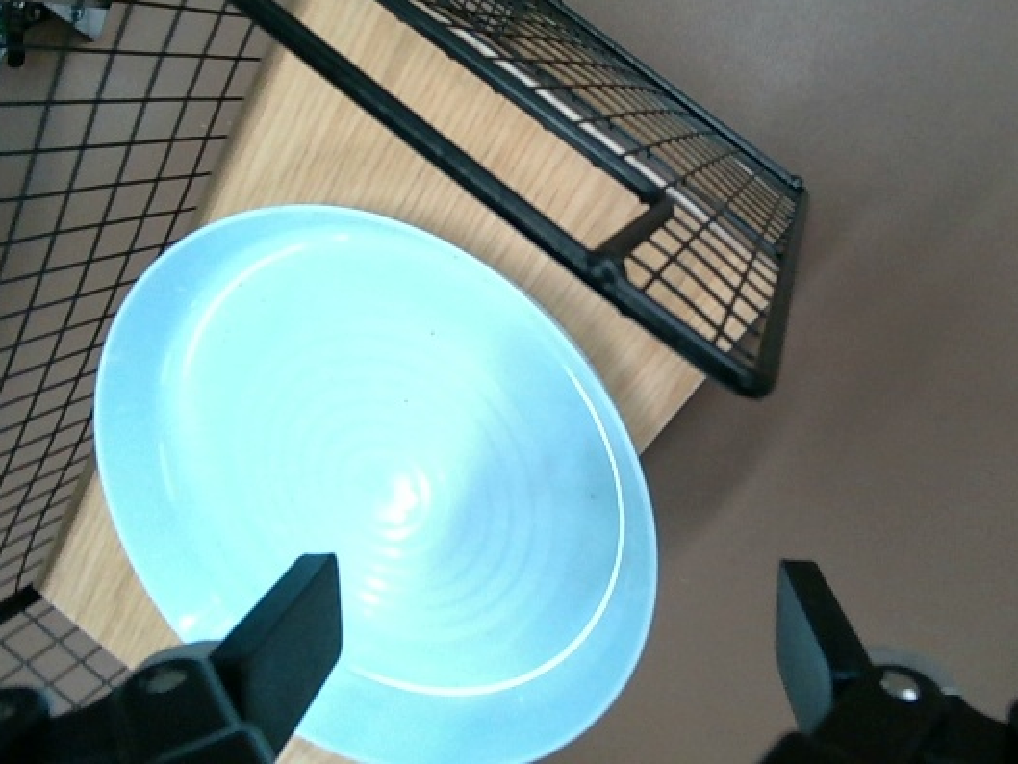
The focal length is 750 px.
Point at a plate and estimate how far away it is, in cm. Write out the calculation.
Pixel: (326, 380)
Edge pixels: (133, 289), (623, 684)
Size in pixels = √((623 − 133)² + (684 − 289)²) = 629 px
Physical size ≈ 18.3 cm
Distance from the camera = focal length × physical size ÷ size in pixels = 750 × 18.3 ÷ 629 = 21.8 cm
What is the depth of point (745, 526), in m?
0.390
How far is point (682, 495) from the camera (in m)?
0.396
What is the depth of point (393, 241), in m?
0.205
